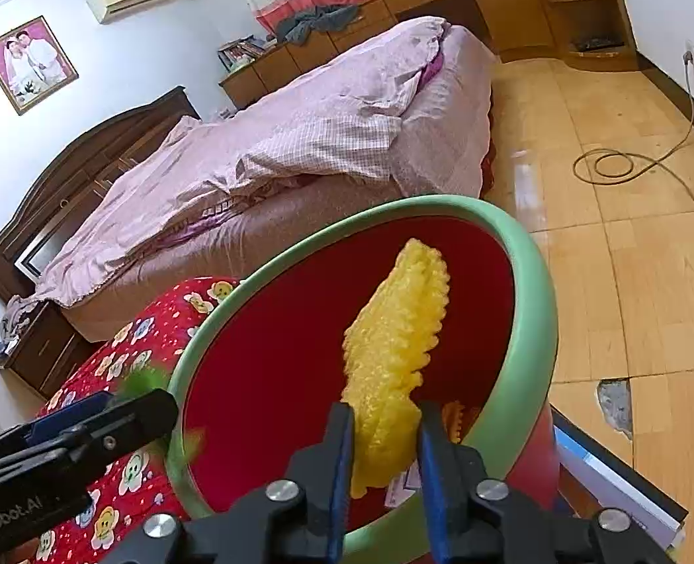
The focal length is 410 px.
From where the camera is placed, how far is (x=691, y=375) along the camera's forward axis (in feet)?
1.80

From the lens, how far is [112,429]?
4.89 inches

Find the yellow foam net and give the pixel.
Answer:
(395, 355)

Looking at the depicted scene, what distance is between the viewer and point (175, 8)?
2.89 metres

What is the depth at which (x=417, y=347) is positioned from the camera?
0.390 ft

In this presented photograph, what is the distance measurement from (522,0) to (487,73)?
2.699ft

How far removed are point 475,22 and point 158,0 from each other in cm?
269.5

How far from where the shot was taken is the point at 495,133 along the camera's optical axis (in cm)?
165.4

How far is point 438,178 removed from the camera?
81.1cm

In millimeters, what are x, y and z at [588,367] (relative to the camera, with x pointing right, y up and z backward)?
(484, -167, -701)

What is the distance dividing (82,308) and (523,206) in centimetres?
182.8

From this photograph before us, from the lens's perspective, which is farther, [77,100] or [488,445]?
[77,100]

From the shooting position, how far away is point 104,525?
219 mm

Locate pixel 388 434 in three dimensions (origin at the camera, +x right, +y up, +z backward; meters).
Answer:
(0.011, -0.041, -0.104)

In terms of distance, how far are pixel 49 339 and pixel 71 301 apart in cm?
30.4

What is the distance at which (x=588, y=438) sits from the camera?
348 mm

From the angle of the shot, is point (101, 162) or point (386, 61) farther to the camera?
point (101, 162)

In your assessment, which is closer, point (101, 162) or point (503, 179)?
point (503, 179)
